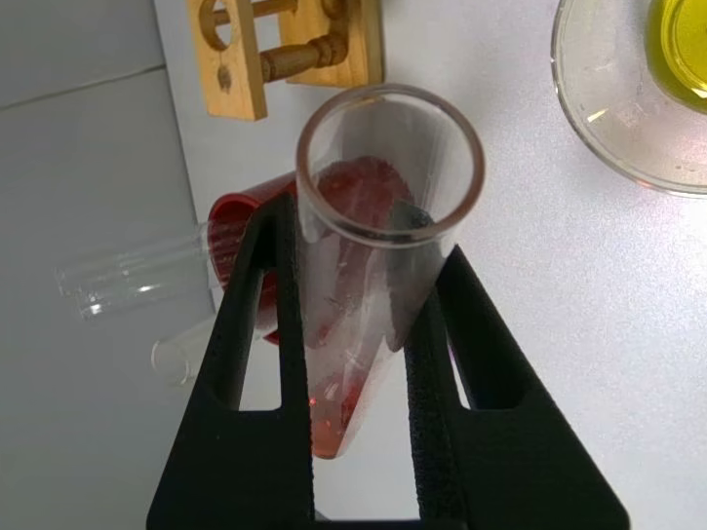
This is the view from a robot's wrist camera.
pixel (82, 133) range from camera: 435 mm.
direct distance pixel (471, 431)–pixel (96, 485): 549 mm.
more distant of pixel (588, 154) / pixel (96, 485): Pixel (96, 485).
pixel (220, 135) distance to camera: 454 mm.
pixel (72, 291) depth value: 469 mm.
real distance pixel (673, 336) to pixel (588, 154): 83 mm.
